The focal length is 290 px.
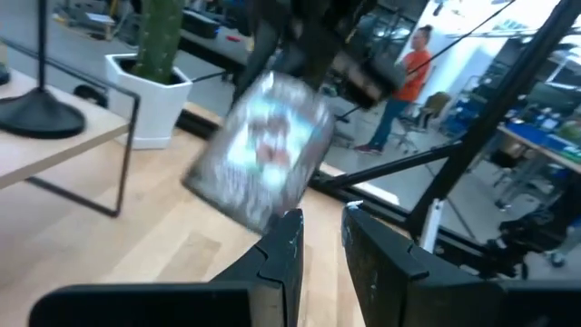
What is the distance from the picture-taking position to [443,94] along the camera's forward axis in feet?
14.624

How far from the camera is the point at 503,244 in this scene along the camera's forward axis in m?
0.726

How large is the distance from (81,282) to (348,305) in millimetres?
342

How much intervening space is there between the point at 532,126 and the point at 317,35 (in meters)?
5.359

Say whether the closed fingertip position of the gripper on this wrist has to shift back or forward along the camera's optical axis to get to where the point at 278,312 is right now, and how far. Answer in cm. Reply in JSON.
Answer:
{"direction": "back", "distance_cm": 5.6}

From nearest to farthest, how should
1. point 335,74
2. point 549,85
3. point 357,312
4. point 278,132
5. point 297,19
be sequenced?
point 278,132, point 297,19, point 335,74, point 357,312, point 549,85

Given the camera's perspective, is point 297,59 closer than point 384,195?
Yes

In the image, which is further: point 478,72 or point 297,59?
point 478,72

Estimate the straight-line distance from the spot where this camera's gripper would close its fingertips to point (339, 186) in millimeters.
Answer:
620

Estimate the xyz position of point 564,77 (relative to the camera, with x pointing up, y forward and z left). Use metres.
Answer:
(1.229, 4.014, -3.747)

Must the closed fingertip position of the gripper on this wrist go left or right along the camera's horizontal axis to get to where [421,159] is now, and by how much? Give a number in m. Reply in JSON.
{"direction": "right", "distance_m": 0.279}

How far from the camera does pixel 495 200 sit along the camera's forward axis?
440.3 centimetres

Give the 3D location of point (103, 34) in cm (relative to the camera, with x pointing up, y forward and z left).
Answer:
(152.9, 334.9, 218.6)

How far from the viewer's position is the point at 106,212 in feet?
1.313

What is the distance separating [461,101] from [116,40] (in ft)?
15.678

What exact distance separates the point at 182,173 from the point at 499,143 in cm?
598.8

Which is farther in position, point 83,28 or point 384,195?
point 83,28

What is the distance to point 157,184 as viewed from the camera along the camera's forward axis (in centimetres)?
49.4

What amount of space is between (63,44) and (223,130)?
11.047 ft

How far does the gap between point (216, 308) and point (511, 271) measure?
915mm

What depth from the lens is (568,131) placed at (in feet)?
12.538

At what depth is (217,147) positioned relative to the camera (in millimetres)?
168

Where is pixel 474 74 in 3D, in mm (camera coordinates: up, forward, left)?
(1363, 4281, -2671)

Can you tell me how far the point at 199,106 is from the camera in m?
0.855

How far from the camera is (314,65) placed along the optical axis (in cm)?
22.8

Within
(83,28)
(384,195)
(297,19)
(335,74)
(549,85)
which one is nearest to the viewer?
(297,19)

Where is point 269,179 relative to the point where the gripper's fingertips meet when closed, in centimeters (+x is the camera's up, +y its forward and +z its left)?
(1.2, 6.1, 2.4)
